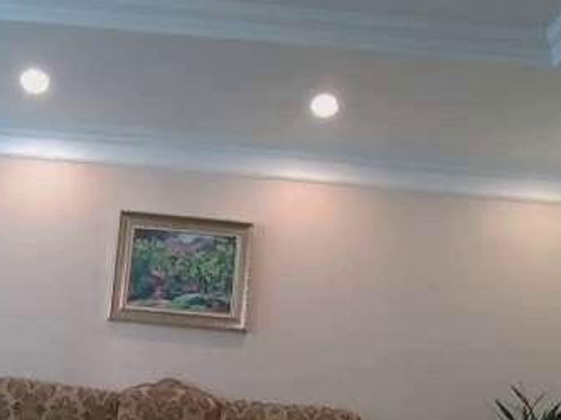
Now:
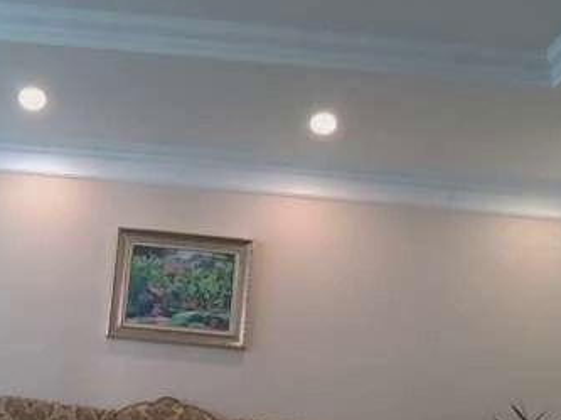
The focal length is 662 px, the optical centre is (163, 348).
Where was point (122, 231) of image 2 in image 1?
[124, 215]
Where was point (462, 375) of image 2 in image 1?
[462, 357]
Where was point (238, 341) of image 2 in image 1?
[239, 323]
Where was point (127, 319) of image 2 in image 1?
[128, 302]
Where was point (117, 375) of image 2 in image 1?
[118, 357]
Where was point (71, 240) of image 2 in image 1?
[73, 223]
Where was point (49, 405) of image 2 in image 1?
[51, 386]
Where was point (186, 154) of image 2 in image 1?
[187, 138]
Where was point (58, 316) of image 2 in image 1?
[60, 298]
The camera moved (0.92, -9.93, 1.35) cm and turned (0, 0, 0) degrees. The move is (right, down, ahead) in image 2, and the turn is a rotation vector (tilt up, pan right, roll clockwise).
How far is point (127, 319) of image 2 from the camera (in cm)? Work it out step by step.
Same point in image 1: (128, 302)
Lens distortion: small
Without the rotation = (128, 302) rotated by (0, 0, 0) degrees = (128, 302)
Parallax in y = 302 - 319 = -17 px
Pixels from centre = 302 - 348 = -46 px
Depth = (focal length * move down - pixels from centre * move ahead) / parallax = (662 * (-9.93) - (-46) * 1.35) / (-17) = (-6573.66 - (-62.1)) / (-17) = -6511.56 / (-17) = 383.0 cm
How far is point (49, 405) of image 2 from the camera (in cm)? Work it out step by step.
Same point in image 1: (51, 386)
Lens distortion: small
Without the rotation = (51, 386) rotated by (0, 0, 0) degrees = (51, 386)
Parallax in y = 386 - 405 = -19 px
Pixels from centre = 386 - 348 = 38 px
Depth = (focal length * move down - pixels from centre * move ahead) / parallax = (662 * (-9.93) - 38 * 1.35) / (-19) = (-6573.66 - 51.3) / (-19) = -6624.96 / (-19) = 348.7 cm
